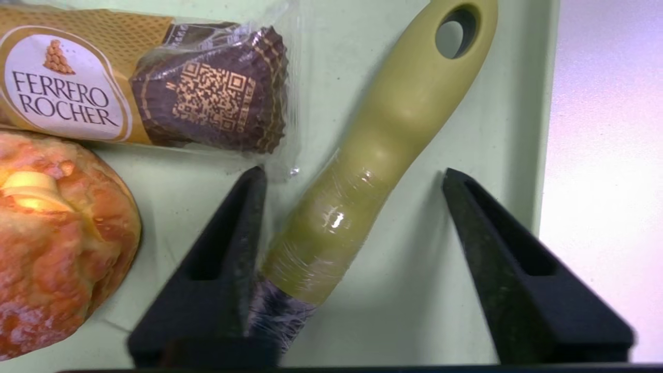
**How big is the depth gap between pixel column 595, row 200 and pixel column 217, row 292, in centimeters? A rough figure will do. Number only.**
6

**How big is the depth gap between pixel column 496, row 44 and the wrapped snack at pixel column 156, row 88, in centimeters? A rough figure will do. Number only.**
3

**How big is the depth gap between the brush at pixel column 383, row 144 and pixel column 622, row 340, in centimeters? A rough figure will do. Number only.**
4

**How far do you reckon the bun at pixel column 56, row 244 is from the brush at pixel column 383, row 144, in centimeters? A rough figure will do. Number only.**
10

